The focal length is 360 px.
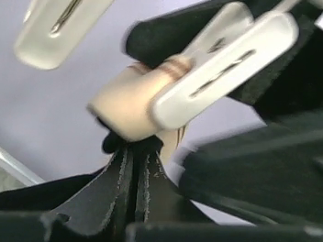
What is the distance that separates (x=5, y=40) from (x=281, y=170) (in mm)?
495

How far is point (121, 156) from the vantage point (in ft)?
0.412

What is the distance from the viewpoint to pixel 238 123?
1.721ft

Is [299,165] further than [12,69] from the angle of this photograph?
No

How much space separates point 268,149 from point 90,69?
44.8cm

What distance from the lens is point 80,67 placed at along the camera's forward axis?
1.652 ft

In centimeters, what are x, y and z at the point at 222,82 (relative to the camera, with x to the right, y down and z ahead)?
(1.9, -1.2, 11.3)

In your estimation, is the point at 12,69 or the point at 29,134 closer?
the point at 12,69

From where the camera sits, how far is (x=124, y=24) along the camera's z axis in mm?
468

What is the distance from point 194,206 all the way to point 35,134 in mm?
526

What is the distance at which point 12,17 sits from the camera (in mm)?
478

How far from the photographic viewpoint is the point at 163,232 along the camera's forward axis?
3.4 centimetres

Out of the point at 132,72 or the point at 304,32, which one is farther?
the point at 304,32

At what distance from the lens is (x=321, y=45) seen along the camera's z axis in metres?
0.159

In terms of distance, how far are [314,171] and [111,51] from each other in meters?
0.427

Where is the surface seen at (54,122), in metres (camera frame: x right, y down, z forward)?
(-0.165, 0.002, 0.552)

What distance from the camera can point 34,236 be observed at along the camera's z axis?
0.034 m

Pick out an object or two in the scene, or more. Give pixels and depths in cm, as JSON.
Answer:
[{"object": "clip", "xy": [225, 70], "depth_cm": 11.2}]
